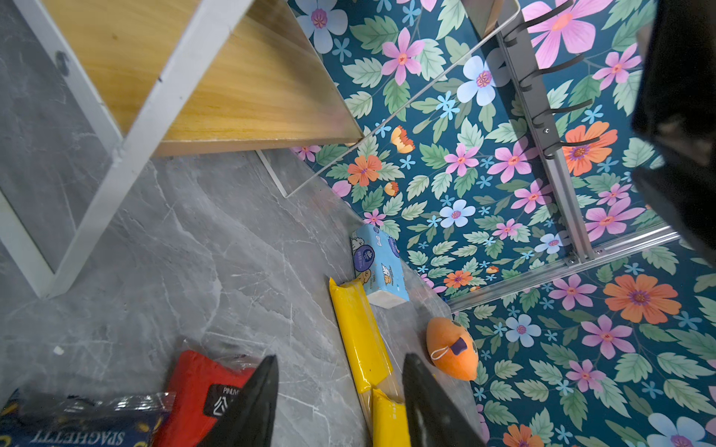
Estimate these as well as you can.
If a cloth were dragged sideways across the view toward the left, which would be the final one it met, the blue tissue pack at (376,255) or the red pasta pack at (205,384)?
The red pasta pack.

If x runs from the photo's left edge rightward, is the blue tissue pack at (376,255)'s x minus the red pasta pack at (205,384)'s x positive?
Yes.

